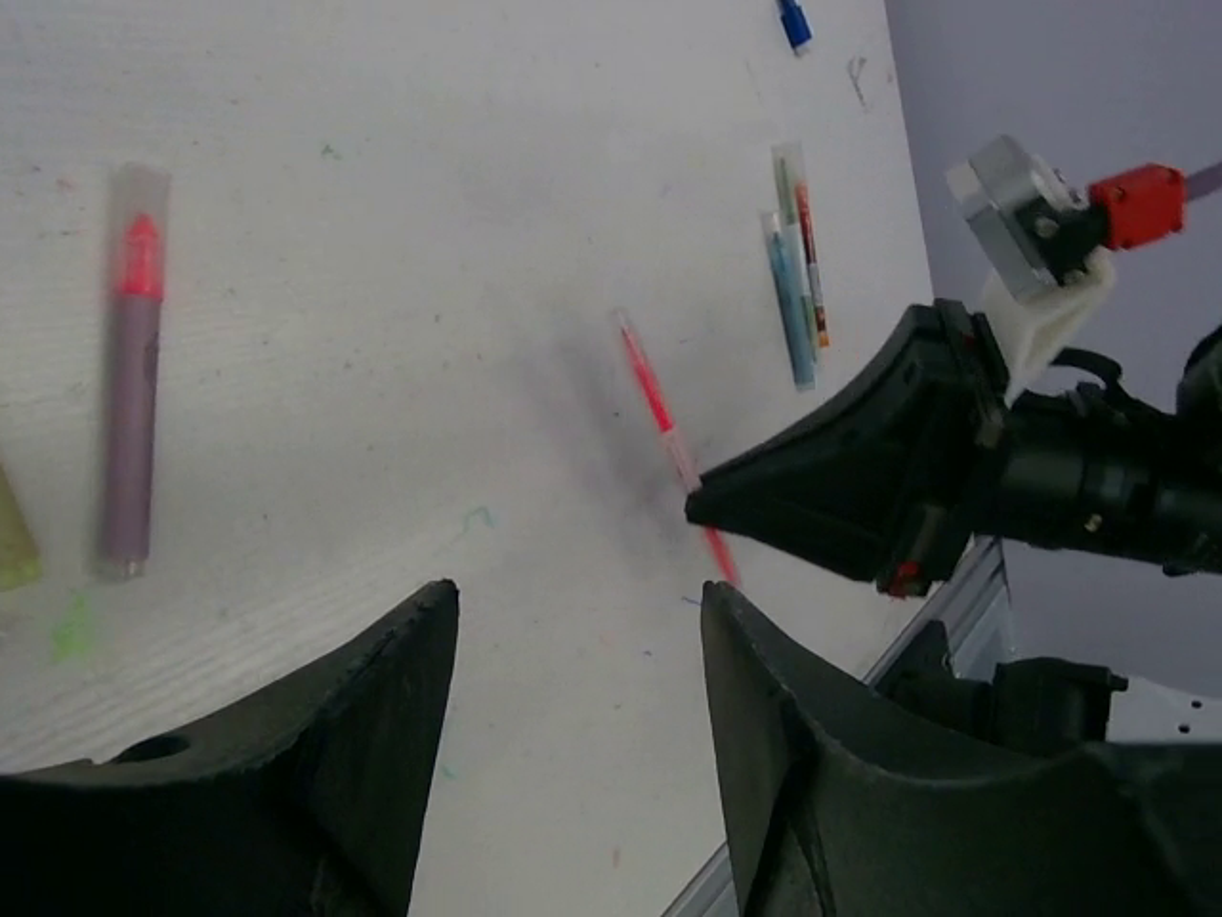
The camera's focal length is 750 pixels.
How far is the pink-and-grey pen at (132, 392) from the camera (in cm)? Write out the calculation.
Real span ≈ 12.2 cm
Edges: (124, 578), (142, 167)
Span in pixels = sqrt((142 - 124)^2 + (578 - 167)^2) = 411 px
Depth = focal length * real span / span in pixels = 750 * 12.2 / 411 = 22.3 cm
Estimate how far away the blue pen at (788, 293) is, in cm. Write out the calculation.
Real span ≈ 11.7 cm
Edges: (772, 213), (808, 387)
Span in pixels = sqrt((808 - 772)^2 + (387 - 213)^2) = 178 px
Depth = focal length * real span / span in pixels = 750 * 11.7 / 178 = 49.3 cm
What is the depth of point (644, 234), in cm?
39.1
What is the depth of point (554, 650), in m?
0.33
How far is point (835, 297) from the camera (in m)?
0.55
